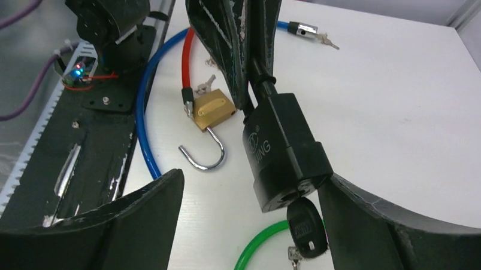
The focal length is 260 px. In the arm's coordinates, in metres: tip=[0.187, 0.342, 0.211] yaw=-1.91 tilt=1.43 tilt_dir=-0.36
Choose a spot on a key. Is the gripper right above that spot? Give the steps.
Key: pixel (303, 218)
Where the gripper would land: (249, 173)
Gap right in the image: about 0.024 m
Gap up in the image: about -0.029 m
Image right, in the arm's axes = (cos(yaw), sin(yaw)) = (cos(-1.91), sin(-1.91)) = (-0.333, -0.943)
Image up, in the arm's axes = (-sin(yaw), cos(yaw)) = (0.943, -0.333)
Move = gap right * image right + gap up * image up = 0.024 * (-0.333, -0.943) + (-0.029) * (0.943, -0.333) = (-0.035, -0.013) m
Goal = tip + move = (0.187, 0.342) + (-0.035, -0.013) = (0.152, 0.329) m
Length of the move = sqrt((-0.035)^2 + (-0.013)^2) = 0.037 m
Lined up (within 0.02 m)? 0.037 >= 0.02, so no
